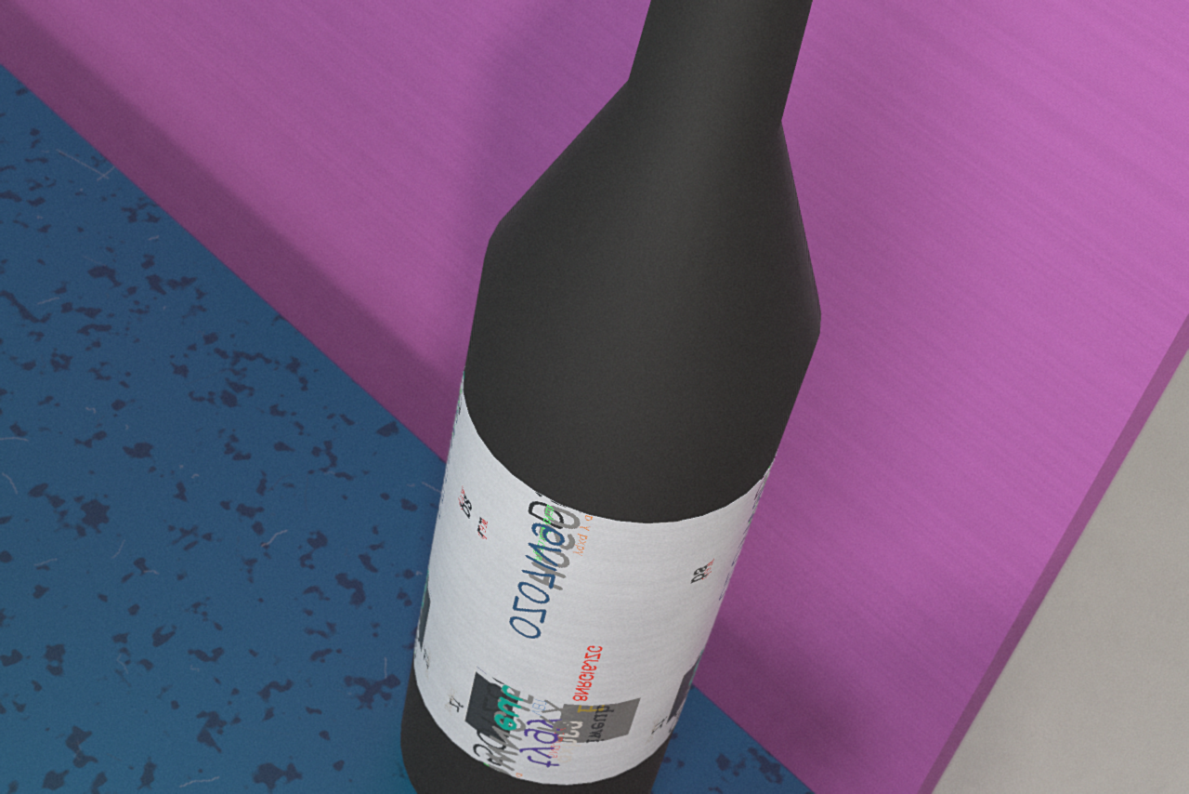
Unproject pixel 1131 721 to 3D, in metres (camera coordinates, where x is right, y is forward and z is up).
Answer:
(0.452, 1.586, -0.272)

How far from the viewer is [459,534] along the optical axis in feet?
1.482

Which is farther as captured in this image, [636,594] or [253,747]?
[253,747]

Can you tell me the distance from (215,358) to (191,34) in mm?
168

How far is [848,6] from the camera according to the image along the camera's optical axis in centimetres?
49.8

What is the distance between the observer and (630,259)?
0.379 metres

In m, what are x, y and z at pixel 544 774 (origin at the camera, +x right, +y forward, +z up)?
(-0.013, 0.492, -0.099)

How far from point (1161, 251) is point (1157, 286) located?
0.033 feet

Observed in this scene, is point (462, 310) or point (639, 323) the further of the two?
point (462, 310)

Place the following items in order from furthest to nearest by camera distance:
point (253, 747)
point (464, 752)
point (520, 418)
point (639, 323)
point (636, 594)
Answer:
point (253, 747) → point (464, 752) → point (636, 594) → point (520, 418) → point (639, 323)

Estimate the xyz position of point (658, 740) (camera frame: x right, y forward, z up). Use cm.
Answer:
(1.7, 50.3, -9.2)

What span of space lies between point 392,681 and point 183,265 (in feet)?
0.606

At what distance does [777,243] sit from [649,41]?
0.052 meters

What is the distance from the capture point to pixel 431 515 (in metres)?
0.601

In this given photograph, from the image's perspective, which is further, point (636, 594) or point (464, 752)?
point (464, 752)

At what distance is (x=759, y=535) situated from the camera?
0.627 meters

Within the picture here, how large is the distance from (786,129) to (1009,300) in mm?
81

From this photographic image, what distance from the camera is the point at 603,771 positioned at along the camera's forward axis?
1.627ft

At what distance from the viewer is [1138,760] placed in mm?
1559

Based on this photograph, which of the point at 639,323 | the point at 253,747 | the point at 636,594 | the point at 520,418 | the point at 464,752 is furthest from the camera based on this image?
the point at 253,747

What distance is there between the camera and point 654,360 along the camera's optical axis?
0.386 m

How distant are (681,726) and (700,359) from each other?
206 millimetres

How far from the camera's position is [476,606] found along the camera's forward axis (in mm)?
458
